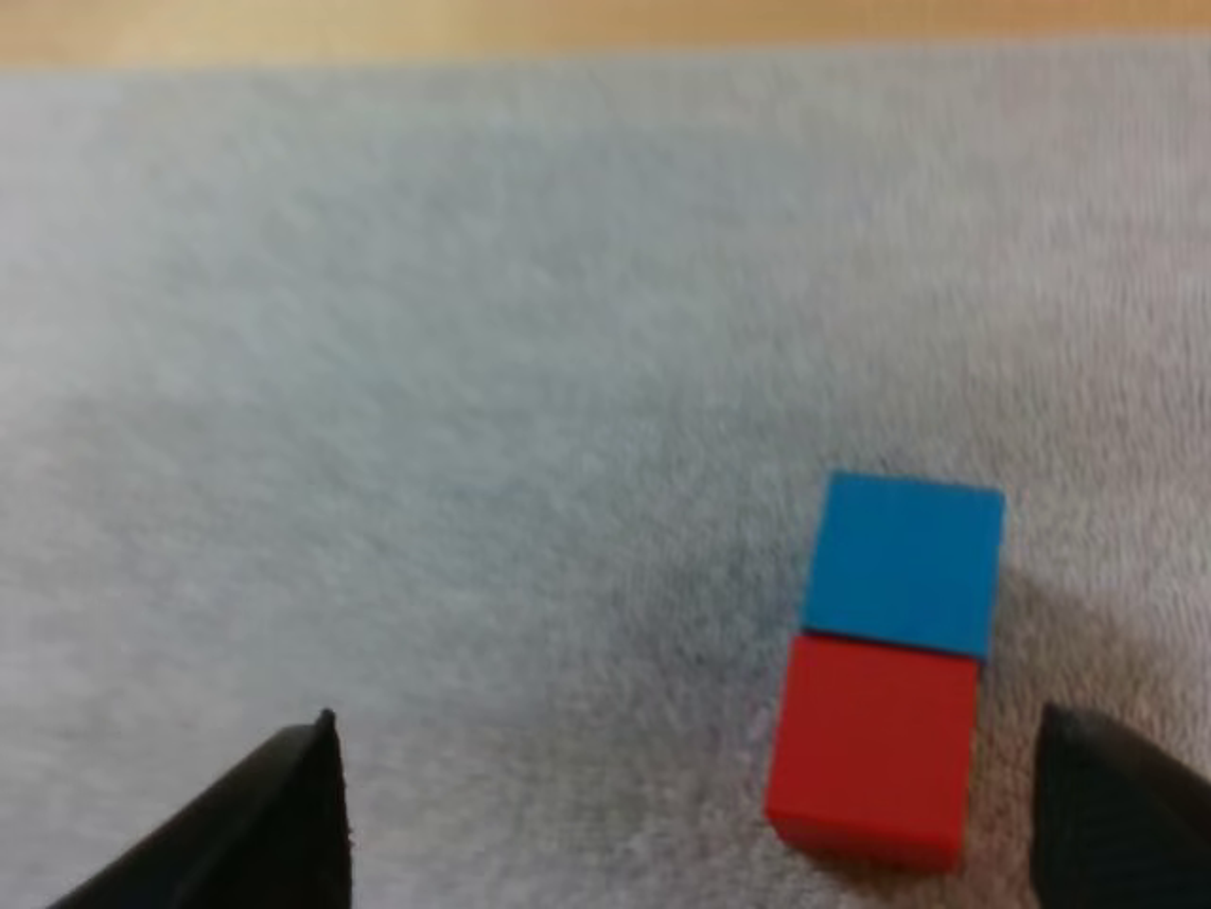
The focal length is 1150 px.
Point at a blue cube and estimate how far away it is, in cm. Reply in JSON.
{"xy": [905, 548], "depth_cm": 25.7}
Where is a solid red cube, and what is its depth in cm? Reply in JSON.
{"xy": [873, 743], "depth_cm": 23.9}
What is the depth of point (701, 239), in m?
0.359
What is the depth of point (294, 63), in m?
0.443
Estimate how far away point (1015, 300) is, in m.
0.326
